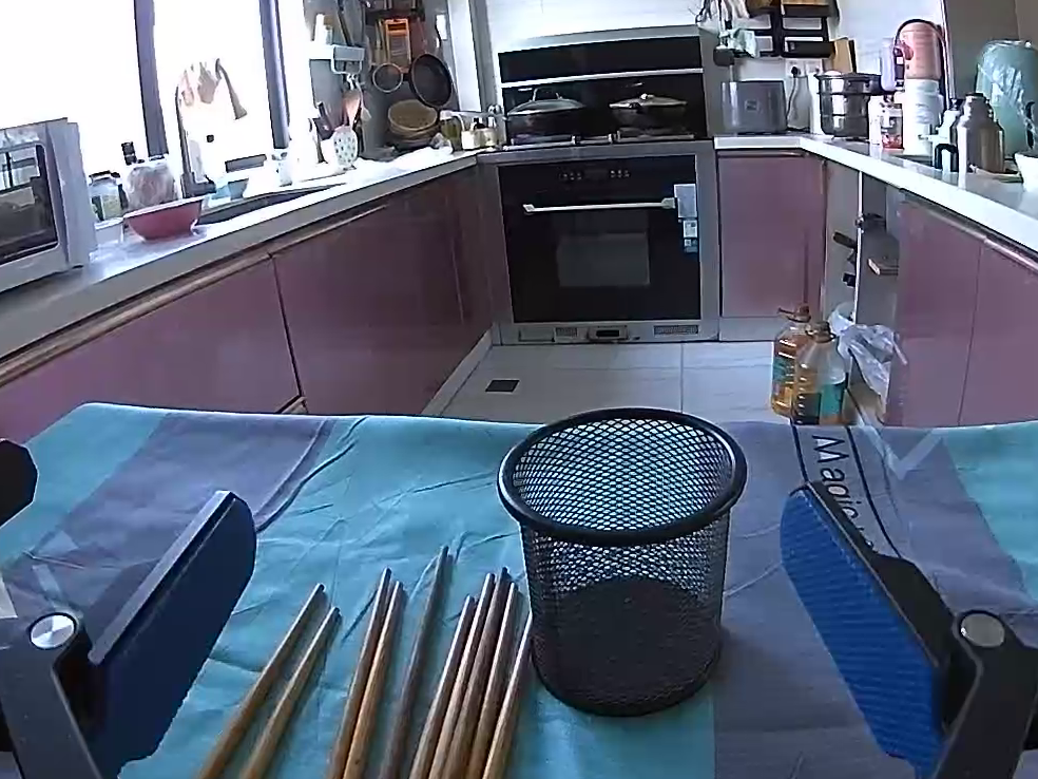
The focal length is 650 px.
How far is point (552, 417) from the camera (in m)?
2.038
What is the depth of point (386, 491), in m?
0.393
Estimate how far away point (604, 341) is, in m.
2.591
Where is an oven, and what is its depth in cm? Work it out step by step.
Position in the image: (612, 246)
Edge pixels: (504, 245), (716, 239)
Size in pixels = sqrt((716 - 504)^2 + (245 - 239)^2) = 212 px
True size: about 81.9 cm
Depth = focal length * true size / size in pixels = 650 * 81.9 / 212 = 251.1 cm
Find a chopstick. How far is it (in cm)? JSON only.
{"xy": [236, 727], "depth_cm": 21.2}
